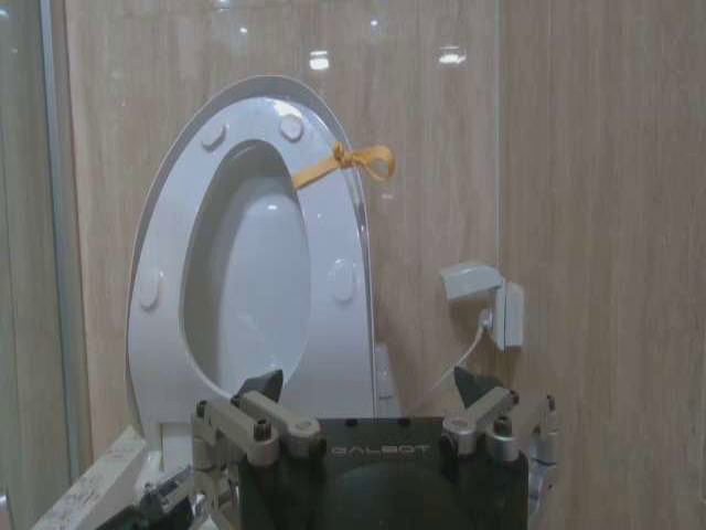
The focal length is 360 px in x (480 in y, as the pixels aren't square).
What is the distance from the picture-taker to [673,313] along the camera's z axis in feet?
1.05

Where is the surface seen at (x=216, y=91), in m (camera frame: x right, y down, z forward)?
(-0.348, -0.335, 0.860)

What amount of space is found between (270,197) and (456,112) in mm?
478

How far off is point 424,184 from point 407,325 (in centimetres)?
25.5

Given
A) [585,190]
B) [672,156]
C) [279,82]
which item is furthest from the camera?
[279,82]

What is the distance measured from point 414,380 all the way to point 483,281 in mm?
255

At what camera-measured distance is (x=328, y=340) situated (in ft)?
1.65

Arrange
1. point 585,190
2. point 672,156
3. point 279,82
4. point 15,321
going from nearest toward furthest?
point 672,156
point 585,190
point 279,82
point 15,321

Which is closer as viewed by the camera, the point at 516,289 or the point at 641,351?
the point at 641,351

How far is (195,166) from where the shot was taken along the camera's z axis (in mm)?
574

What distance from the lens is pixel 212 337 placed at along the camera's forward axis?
1.931 feet

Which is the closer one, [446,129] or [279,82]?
[279,82]

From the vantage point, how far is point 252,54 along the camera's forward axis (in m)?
0.86

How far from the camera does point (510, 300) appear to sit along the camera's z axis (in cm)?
71.3

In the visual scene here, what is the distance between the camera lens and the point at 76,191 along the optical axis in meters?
0.88

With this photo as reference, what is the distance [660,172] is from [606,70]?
142 mm

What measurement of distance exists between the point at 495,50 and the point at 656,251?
60.7 cm

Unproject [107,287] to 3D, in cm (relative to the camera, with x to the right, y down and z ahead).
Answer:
(-61.9, 2.3, 86.5)

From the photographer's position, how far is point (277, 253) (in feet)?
1.99

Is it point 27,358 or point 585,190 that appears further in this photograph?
point 27,358

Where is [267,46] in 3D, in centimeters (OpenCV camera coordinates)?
(-22.3, -41.2, 85.4)

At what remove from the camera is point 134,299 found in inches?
21.35

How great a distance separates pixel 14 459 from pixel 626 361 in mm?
1137
